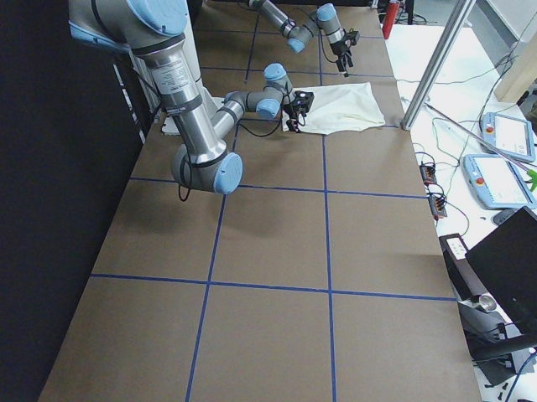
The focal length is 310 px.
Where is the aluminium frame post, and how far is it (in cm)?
(432, 72), 118.9 cm
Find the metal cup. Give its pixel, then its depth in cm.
(488, 302), 106.3 cm
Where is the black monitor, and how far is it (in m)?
(507, 258), 0.860 m
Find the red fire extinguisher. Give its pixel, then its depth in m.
(392, 14), 1.974 m
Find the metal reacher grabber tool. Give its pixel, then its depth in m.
(531, 179), 1.329 m
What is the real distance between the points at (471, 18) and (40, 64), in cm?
128.2
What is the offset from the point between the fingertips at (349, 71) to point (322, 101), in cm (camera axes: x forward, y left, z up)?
-0.4, 13.4, -15.1
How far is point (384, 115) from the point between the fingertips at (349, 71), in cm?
28.2
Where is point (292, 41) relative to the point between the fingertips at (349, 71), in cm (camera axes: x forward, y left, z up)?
-7.9, 29.0, 11.1
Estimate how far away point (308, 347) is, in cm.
91.0
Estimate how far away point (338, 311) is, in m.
0.97
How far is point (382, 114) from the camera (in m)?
1.48
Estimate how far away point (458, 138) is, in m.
1.56
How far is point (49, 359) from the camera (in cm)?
92.4
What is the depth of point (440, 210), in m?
1.27
